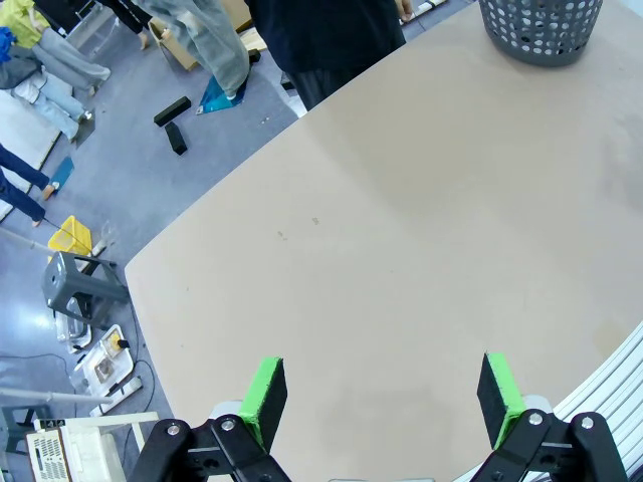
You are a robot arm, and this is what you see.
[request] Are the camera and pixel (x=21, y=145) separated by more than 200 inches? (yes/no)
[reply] no
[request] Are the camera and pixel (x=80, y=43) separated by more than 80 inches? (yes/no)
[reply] yes
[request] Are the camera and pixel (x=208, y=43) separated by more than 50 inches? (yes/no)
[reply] yes
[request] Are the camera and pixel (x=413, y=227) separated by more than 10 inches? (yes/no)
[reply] yes
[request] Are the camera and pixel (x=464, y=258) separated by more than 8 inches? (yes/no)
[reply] yes
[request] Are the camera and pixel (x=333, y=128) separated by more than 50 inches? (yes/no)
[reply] no
